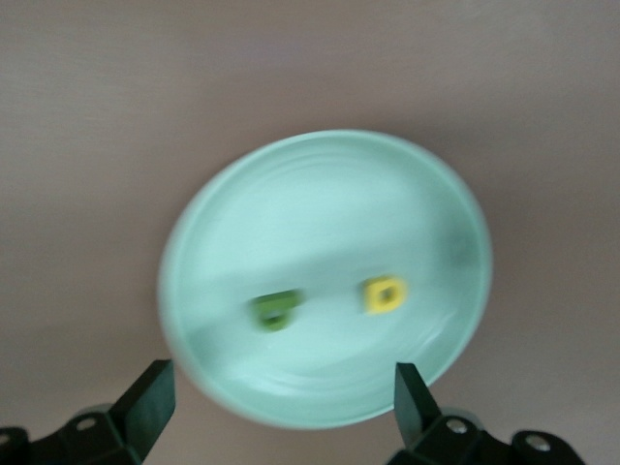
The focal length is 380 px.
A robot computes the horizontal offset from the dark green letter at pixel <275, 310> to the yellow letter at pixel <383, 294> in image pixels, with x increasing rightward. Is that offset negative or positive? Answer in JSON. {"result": "positive"}
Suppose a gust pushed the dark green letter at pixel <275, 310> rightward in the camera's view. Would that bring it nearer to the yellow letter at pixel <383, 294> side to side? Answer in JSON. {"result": "yes"}
